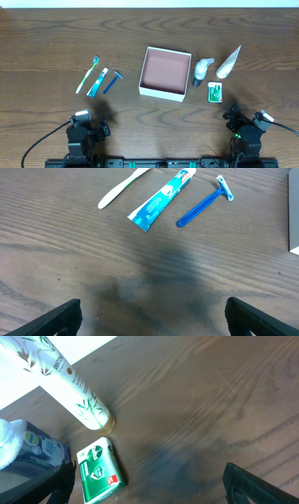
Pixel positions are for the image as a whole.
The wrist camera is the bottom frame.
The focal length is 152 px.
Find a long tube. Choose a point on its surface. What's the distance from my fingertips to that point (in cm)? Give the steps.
Where the fingertips would meet: pixel (147, 475), depth ~ 9.5 cm
Long tube: pixel (70, 380), depth ~ 20.6 cm
Forward = object depth - fingertip depth = 20.6 - 9.5 = 11.1 cm
Right of the fingertips ~ -10.6 cm
Down from the fingertips ~ -8.8 cm
Distance = sqrt(forward**2 + right**2 + down**2) = sqrt(11.1**2 + (-10.6)**2 + (-8.8)**2) = 17.7 cm
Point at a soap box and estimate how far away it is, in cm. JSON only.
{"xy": [99, 471], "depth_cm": 21.4}
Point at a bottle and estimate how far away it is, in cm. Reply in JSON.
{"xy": [32, 448], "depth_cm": 20.9}
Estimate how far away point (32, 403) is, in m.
0.46
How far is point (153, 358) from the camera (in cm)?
39.3
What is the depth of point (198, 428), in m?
0.23
